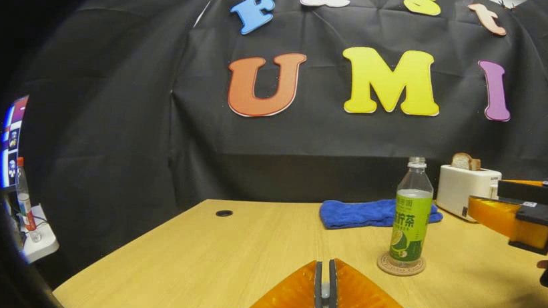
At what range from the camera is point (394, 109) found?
0.631 meters

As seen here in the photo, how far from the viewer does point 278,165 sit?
29.62 inches

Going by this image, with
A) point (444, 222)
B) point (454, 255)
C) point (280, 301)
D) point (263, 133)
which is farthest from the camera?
point (263, 133)

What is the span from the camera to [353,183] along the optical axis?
67.1 cm

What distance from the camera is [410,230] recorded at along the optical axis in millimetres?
254

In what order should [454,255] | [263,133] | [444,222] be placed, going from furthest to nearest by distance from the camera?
[263,133]
[444,222]
[454,255]

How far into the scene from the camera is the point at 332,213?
531 millimetres

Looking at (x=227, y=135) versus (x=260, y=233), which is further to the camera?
(x=227, y=135)

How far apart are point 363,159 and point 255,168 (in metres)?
0.383

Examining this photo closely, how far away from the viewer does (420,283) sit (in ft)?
0.663

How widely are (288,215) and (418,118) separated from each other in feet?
1.863

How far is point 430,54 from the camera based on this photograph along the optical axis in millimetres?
564

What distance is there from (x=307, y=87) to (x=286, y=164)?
0.330m

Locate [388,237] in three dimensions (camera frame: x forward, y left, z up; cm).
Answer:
(38.6, -24.7, -21.0)

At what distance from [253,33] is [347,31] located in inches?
16.47

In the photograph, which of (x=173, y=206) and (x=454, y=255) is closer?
(x=454, y=255)

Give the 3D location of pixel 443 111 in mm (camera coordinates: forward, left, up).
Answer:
(555, -569, 193)

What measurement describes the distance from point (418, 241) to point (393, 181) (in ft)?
1.373

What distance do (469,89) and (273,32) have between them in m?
0.852

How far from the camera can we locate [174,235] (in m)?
0.452

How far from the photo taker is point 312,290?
0.305 feet

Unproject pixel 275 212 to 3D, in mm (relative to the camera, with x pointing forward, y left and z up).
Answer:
(635, 1, -202)

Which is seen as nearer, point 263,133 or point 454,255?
point 454,255
